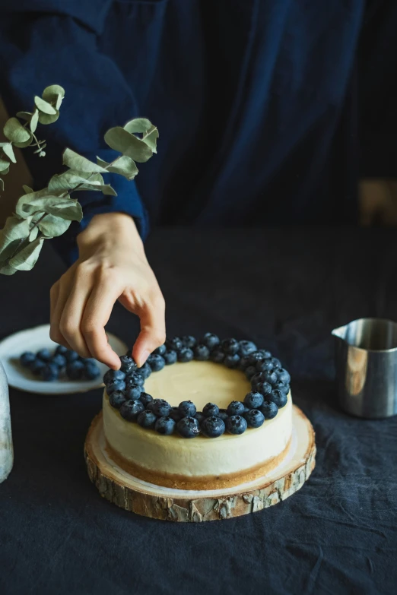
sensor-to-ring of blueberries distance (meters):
0.884
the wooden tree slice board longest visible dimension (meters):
0.188
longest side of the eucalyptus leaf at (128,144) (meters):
0.041
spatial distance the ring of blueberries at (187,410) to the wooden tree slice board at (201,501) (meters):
0.081
